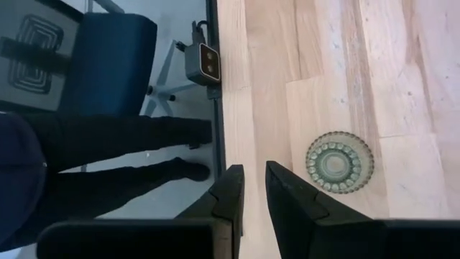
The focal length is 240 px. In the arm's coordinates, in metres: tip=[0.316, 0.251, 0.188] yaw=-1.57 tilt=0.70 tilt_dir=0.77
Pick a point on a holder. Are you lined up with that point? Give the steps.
Holder: at (338, 162)
Spot straight below the gripper: (305, 166)
Error right in the picture: about 0.026 m
Error up in the picture: about 0.004 m
Picture right, in the arm's axes = (cos(yaw), sin(yaw)) = (cos(-1.57), sin(-1.57)) = (0.001, -1.000)
Picture up, in the arm's axes = (-sin(yaw), cos(yaw)) = (1.000, 0.001)
Move = error right * picture right + error up * picture up = 0.026 * (0.001, -1.000) + 0.004 * (1.000, 0.001) = (0.004, -0.026) m
New position = tip + move = (0.316, 0.251) + (0.004, -0.026) = (0.320, 0.225) m
Length of the move = sqrt(0.004^2 + (-0.026)^2) = 0.026 m
Lined up (within 0.02 m)? 0.026 >= 0.02, so no
